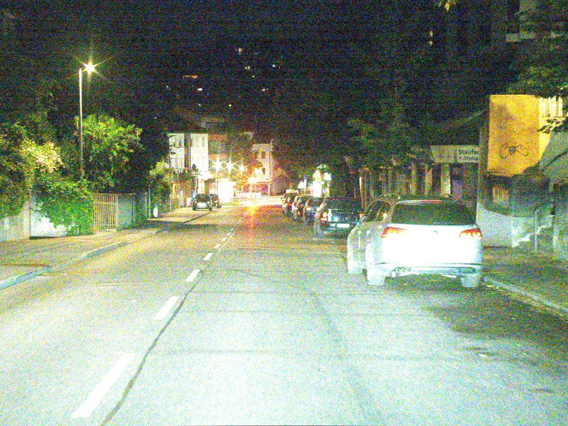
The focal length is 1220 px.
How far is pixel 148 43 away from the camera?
170ft

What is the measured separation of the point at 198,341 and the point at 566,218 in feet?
59.2

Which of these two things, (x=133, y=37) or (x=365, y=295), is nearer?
(x=365, y=295)

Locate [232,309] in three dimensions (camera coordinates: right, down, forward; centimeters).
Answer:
(-66, 122, 1552)

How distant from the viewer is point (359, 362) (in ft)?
35.8

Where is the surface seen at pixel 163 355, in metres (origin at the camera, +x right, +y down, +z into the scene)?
(-1.11, 1.30, 11.18)

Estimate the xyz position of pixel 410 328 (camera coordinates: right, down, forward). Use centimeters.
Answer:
(142, 129, 1363)

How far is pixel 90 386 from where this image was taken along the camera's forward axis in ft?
31.5

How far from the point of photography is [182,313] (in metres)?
15.1

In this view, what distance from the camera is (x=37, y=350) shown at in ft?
38.6

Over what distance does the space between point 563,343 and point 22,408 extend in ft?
20.2

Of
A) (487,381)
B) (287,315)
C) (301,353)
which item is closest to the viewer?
(487,381)

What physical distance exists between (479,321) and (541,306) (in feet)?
7.33

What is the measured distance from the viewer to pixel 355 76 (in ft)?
161

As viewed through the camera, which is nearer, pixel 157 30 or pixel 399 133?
pixel 399 133

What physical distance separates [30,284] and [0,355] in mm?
9067

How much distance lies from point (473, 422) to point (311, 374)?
7.39 ft

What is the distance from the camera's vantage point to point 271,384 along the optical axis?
31.4 ft

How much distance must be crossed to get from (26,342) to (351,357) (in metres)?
3.46

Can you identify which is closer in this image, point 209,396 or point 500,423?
point 500,423

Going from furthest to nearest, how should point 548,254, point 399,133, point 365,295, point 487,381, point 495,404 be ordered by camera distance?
point 399,133 → point 548,254 → point 365,295 → point 487,381 → point 495,404

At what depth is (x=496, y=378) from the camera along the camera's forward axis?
33.0 feet

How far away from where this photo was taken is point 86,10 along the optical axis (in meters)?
52.6
